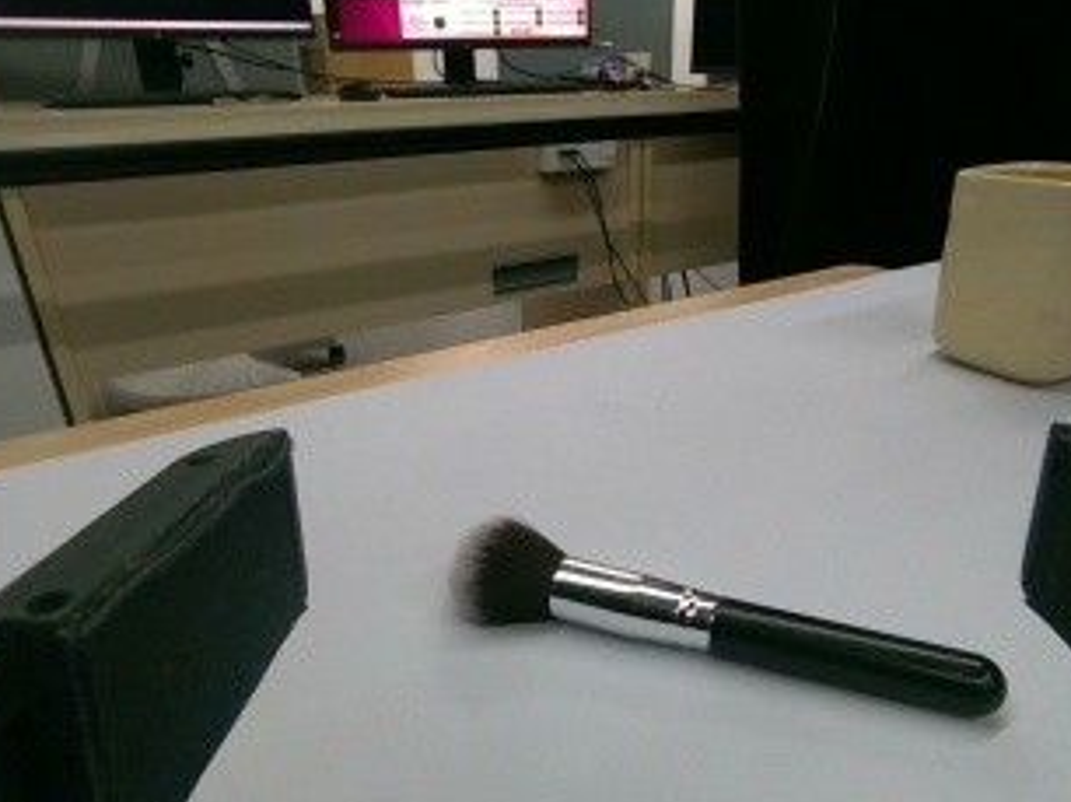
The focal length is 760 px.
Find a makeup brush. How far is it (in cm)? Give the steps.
Pixel: (523, 583)
Endpoints: (457, 564), (997, 668)
Apparent span = sqrt((997 - 457)^2 + (668 - 564)^2) = 550 px
Physical span: about 15.8 cm
Depth = focal length * physical span / apparent span = 760 * 15.8 / 550 = 21.8 cm
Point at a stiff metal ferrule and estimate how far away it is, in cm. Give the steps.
Pixel: (614, 600)
Endpoints: (555, 585), (708, 623)
Apparent span = sqrt((708 - 555)^2 + (623 - 585)^2) = 158 px
Physical span: about 4.9 cm
Depth = focal length * physical span / apparent span = 760 * 4.9 / 158 = 23.6 cm
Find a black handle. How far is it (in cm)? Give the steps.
Pixel: (908, 670)
Endpoints: (712, 628), (1005, 693)
Apparent span = sqrt((1005 - 712)^2 + (693 - 628)^2) = 300 px
Physical span: about 7.9 cm
Depth = focal length * physical span / apparent span = 760 * 7.9 / 300 = 20.0 cm
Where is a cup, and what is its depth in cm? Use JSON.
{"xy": [1051, 218], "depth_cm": 37.9}
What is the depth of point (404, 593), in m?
0.261
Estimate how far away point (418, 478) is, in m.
0.336
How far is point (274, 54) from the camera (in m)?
1.895
